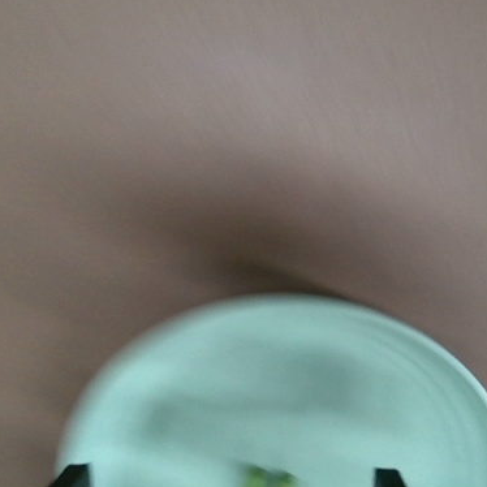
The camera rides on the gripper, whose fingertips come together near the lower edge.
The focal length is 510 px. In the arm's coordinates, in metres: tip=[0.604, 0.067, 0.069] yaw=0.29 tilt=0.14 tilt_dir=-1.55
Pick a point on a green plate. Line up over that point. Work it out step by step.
Green plate: pixel (259, 405)
Where the gripper would land: (249, 395)
Gap right in the image ~ 0.005 m
Gap up in the image ~ -0.006 m
Image right, in the arm's axes = (cos(yaw), sin(yaw)) = (cos(0.29), sin(0.29)) = (0.958, 0.286)
Image up, in the arm's axes = (-sin(yaw), cos(yaw)) = (-0.286, 0.958)
Move = gap right * image right + gap up * image up = 0.005 * (0.958, 0.286) + (-0.006) * (-0.286, 0.958) = (0.007, -0.004) m
Goal = tip + move = (0.604, 0.067) + (0.007, -0.004) = (0.611, 0.063) m
Distance to move = sqrt(0.007**2 + (-0.004)**2) = 0.008 m
Lined up already (within 0.02 m)? 0.008 < 0.02, so yes
